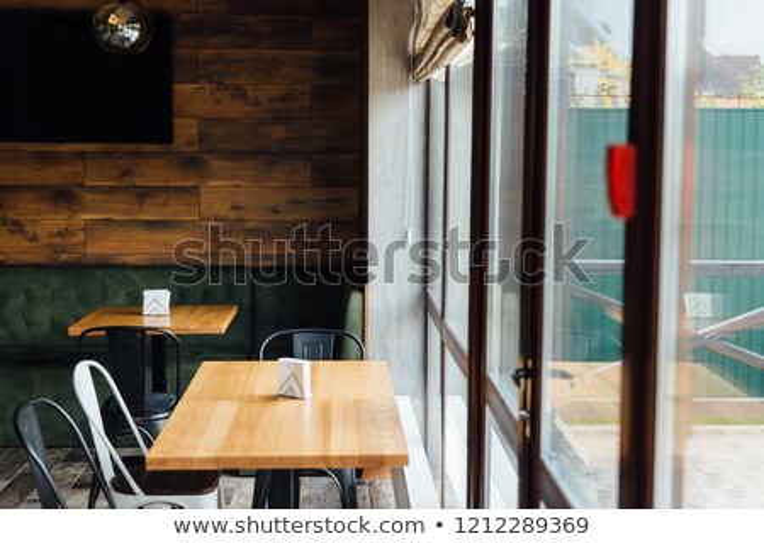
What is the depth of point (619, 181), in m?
1.521
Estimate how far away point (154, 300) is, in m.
5.141
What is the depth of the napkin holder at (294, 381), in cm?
328.1
